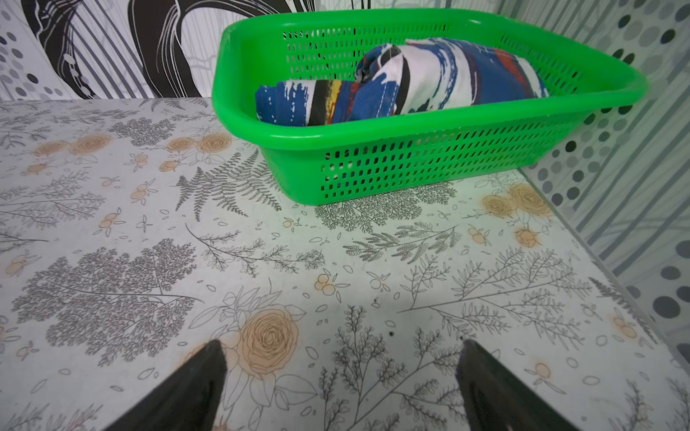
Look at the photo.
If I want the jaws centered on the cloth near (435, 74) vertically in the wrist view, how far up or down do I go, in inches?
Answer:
up by 3.8
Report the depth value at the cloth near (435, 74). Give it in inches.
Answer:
7.4
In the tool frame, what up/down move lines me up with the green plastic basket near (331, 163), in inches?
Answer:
up by 1.5
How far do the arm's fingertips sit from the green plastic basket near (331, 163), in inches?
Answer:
5.0
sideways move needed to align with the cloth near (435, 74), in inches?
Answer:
right by 2.8
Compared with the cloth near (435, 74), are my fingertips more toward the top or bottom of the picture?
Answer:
bottom
